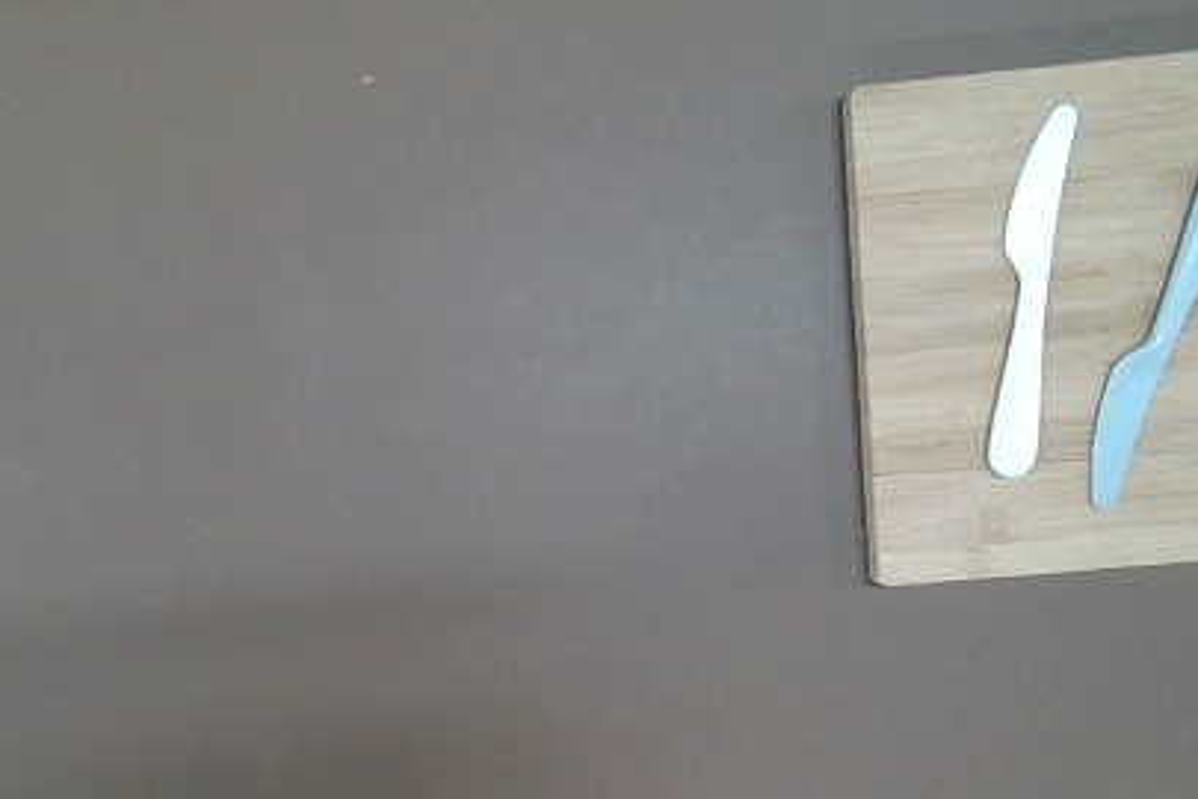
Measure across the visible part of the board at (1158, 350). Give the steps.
Actual span ≈ 23.9 cm
Opposite edges: (1136, 58), (1175, 560)
Span in pixels = √((1175 − 1136)² + (560 − 58)²) = 504 px
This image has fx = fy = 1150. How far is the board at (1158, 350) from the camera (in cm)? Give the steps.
Distance from the camera = focal length × actual span ÷ span in pixels = 1150 × 23.9 ÷ 504 = 54.5 cm
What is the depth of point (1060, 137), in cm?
53.7
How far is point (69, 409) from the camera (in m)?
0.58
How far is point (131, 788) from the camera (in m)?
0.61
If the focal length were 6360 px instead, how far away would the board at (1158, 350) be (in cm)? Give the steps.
Distance from the camera = focal length × actual span ÷ span in pixels = 6360 × 23.9 ÷ 504 = 301.6 cm
